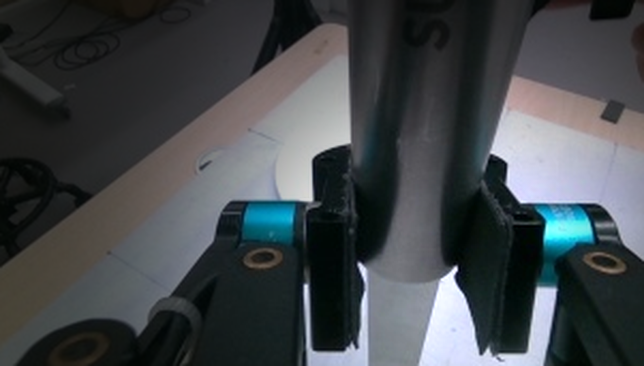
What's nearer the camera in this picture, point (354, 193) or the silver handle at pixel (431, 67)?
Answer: The silver handle at pixel (431, 67)
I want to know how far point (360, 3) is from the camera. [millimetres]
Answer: 64 mm
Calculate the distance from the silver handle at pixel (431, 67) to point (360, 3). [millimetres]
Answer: 14 mm
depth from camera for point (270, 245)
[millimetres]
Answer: 75 mm
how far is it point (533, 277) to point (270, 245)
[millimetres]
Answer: 44 mm
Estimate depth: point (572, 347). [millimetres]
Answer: 72 mm
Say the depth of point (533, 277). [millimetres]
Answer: 77 mm
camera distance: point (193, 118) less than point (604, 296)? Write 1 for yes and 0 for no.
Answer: 0
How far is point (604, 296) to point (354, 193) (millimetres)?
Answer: 46 mm
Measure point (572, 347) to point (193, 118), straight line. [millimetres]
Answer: 1623 mm
